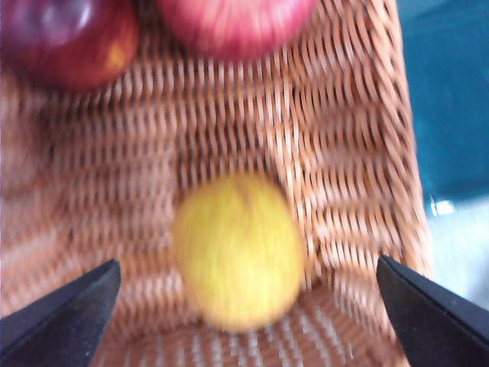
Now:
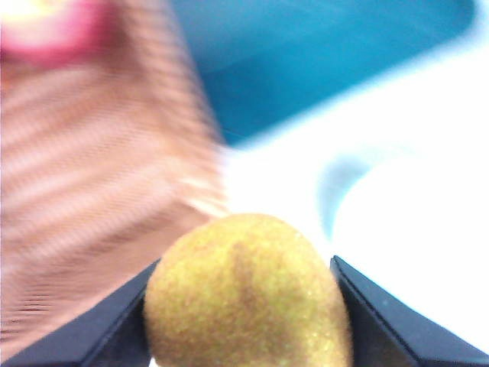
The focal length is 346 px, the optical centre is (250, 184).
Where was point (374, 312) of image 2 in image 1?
on the gripper
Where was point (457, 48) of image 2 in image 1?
out of view
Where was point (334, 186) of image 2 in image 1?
out of view
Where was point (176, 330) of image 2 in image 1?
moved
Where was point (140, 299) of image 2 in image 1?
on the gripper
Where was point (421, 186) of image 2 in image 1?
out of view
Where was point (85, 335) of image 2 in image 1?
on the gripper
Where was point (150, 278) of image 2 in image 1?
on the gripper
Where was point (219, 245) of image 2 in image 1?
moved
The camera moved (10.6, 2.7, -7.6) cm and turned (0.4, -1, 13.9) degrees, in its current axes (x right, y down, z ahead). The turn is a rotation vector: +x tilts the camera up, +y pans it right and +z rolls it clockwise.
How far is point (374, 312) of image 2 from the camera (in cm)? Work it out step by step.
In image 1: it moves with the camera, so can't triangulate
Estimated depth ≈ 8.6 cm
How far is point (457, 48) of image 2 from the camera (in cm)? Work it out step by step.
In image 1: out of view, so can't triangulate
Estimated depth ≈ 30.9 cm
